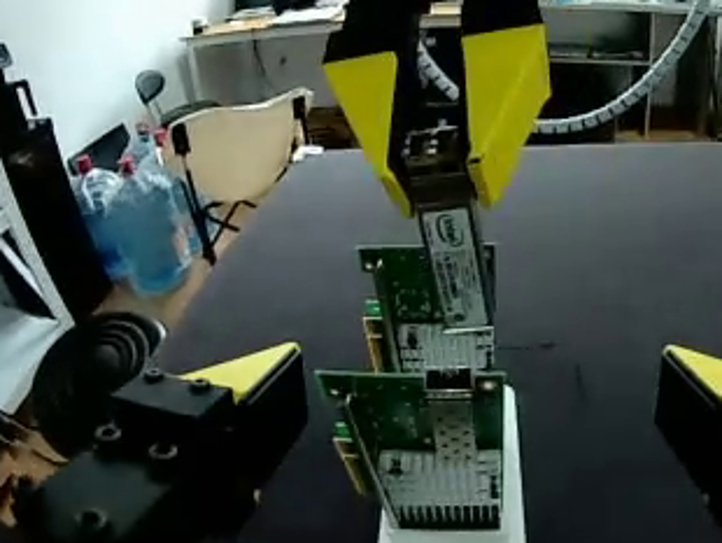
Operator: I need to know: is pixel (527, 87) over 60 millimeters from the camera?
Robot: Yes.
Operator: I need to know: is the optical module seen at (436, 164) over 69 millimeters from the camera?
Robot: Yes.
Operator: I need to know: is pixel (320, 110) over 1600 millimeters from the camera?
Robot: Yes.
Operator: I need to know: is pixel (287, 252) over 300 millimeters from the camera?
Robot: Yes.
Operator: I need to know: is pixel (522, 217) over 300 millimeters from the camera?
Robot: Yes.
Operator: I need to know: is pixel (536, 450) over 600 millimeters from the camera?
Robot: No.
